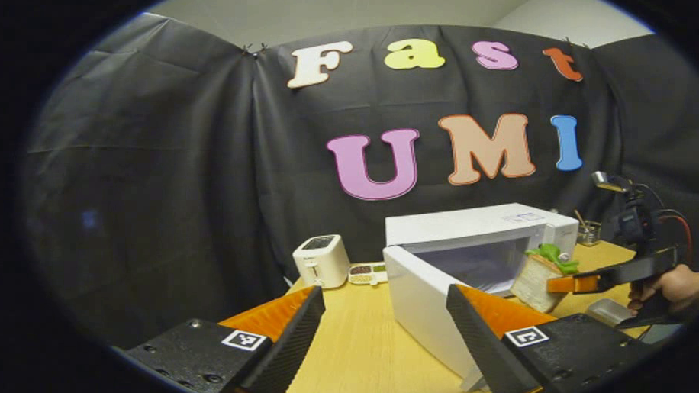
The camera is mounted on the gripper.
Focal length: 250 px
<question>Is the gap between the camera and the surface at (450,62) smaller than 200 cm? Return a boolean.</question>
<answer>true</answer>
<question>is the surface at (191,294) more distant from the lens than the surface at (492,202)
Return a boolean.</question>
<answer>false</answer>
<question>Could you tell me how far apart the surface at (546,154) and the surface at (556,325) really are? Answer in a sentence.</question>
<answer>The distance from the surface at (546,154) to the surface at (556,325) is 90.7 cm.</answer>
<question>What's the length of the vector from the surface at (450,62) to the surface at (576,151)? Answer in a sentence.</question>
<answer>The vector from the surface at (450,62) to the surface at (576,151) has a length of 63.9 cm.</answer>
